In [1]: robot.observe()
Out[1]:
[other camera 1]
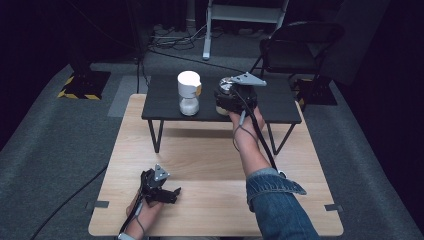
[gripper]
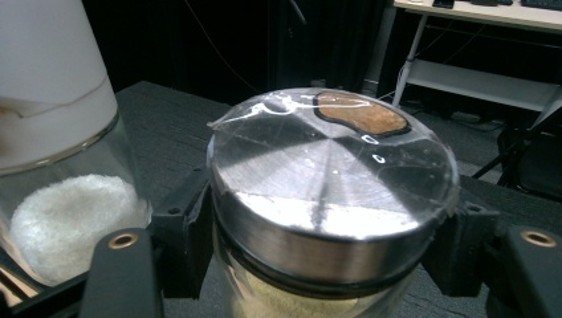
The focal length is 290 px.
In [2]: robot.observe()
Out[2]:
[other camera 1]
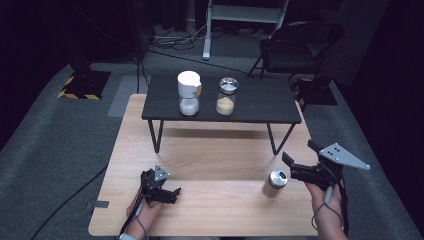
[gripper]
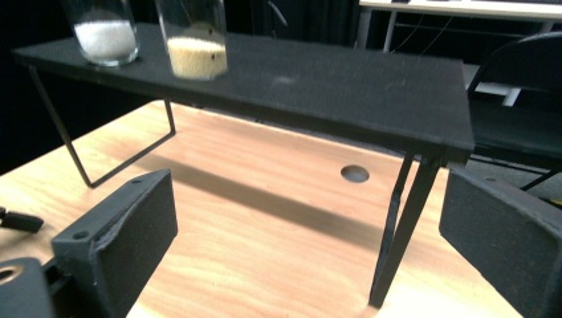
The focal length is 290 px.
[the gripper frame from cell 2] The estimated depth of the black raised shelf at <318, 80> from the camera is 25.4 cm.
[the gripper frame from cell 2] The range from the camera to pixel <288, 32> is 225.6 cm.
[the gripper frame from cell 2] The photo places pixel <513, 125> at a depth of 101.9 cm.
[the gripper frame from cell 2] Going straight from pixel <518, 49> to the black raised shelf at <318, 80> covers 83.1 cm.
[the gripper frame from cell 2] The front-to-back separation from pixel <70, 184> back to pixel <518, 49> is 31.7 cm.
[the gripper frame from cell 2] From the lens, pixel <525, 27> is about 176.4 cm away.
